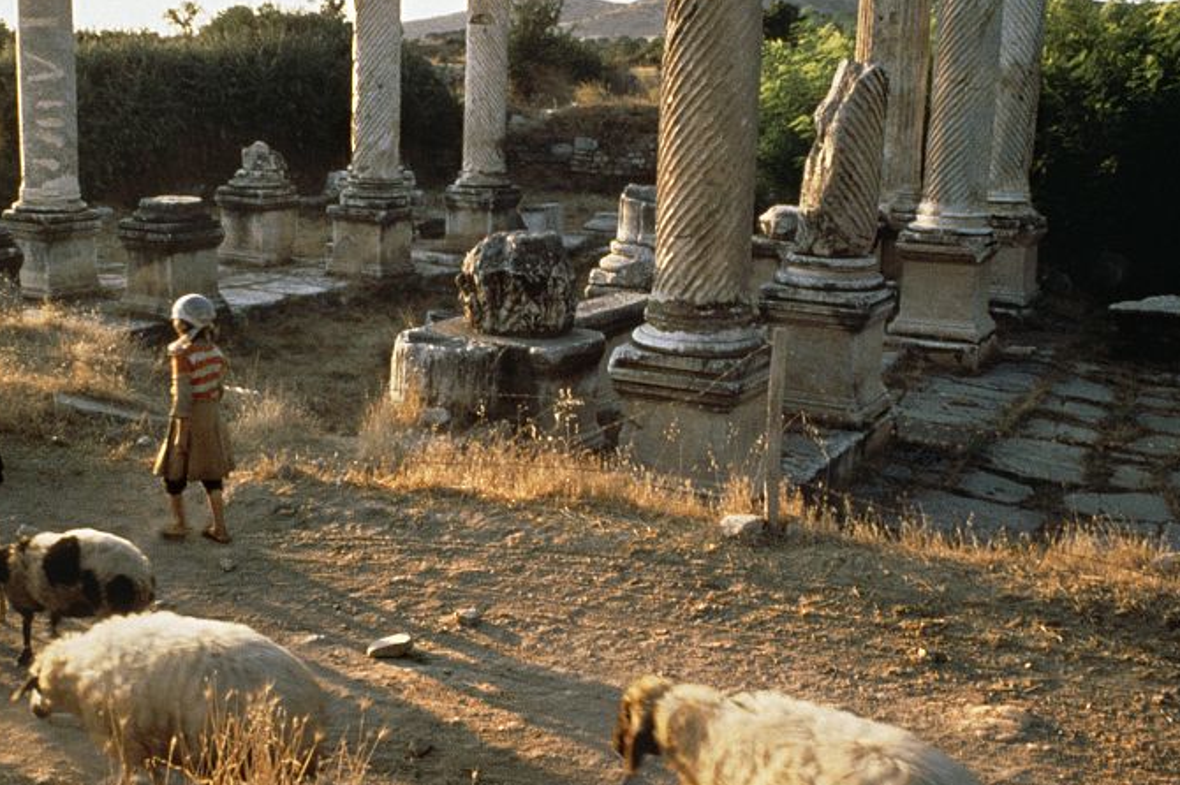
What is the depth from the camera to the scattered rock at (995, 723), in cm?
436.3
